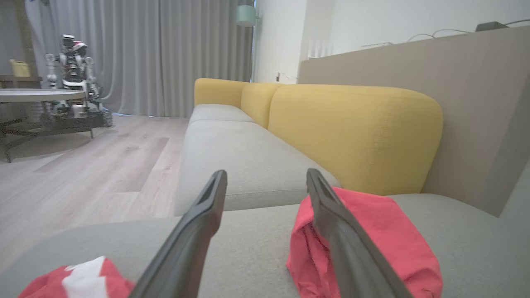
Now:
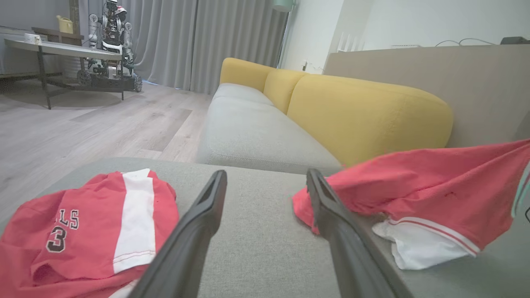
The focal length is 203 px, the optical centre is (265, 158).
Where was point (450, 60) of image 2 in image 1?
[427, 54]
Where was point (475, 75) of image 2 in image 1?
[456, 66]
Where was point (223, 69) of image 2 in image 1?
[196, 90]
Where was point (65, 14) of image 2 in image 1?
[20, 57]
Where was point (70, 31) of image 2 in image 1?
[26, 74]
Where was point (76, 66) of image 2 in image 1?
[38, 109]
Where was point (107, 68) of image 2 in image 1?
[72, 106]
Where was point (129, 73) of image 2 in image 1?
[97, 109]
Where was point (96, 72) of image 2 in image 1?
[61, 112]
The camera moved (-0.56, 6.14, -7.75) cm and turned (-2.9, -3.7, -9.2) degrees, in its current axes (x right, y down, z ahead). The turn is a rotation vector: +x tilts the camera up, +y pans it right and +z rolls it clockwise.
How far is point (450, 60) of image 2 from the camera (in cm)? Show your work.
Same point in image 1: (427, 54)
Lens distortion: too large to triangulate
Depth ≈ 78.1 cm
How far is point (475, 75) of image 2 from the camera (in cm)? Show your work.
Same point in image 1: (456, 66)
Lens distortion: too large to triangulate
Depth ≈ 68.8 cm
